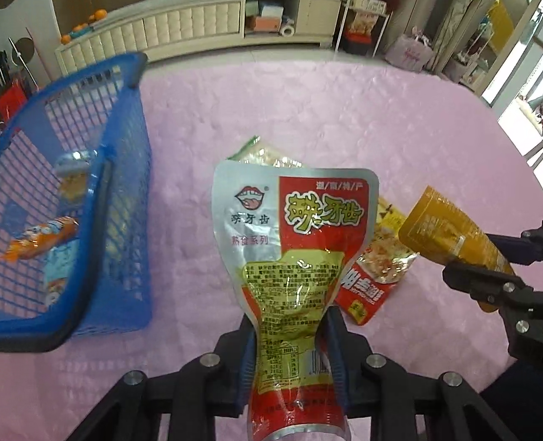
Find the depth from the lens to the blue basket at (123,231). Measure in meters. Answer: 0.155
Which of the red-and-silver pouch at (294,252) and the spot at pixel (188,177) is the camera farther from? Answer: spot at pixel (188,177)
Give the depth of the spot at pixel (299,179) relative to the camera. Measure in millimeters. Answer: 110
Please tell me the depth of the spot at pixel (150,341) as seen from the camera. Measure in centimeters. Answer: 16.9
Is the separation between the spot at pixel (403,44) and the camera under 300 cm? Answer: Yes
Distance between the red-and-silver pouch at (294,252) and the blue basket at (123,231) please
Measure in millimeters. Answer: 120
